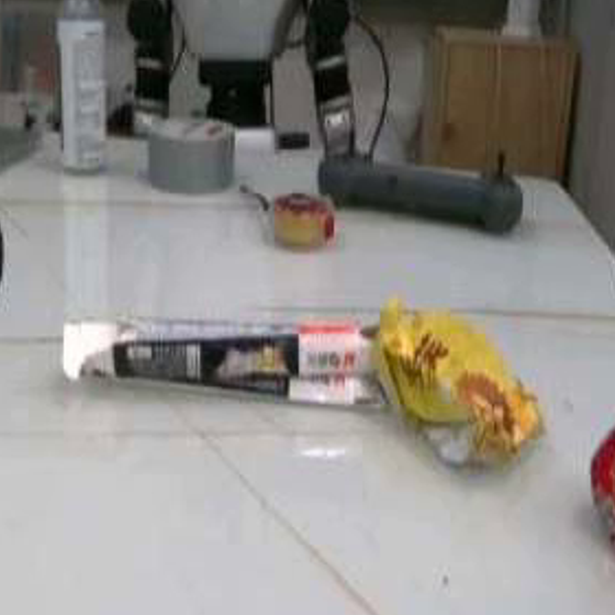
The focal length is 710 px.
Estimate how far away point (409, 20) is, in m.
2.435
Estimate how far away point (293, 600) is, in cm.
31.7
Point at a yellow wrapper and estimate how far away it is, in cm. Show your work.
Location: (451, 381)
Edge pixels: (409, 416), (491, 342)
Apparent size = sqrt((491 - 409)^2 + (416 - 342)^2) = 110 px
Real size: about 6.2 cm
Distance from the camera = focal length * real size / apparent size = 710 * 6.2 / 110 = 40.0 cm
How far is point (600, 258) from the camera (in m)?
0.686
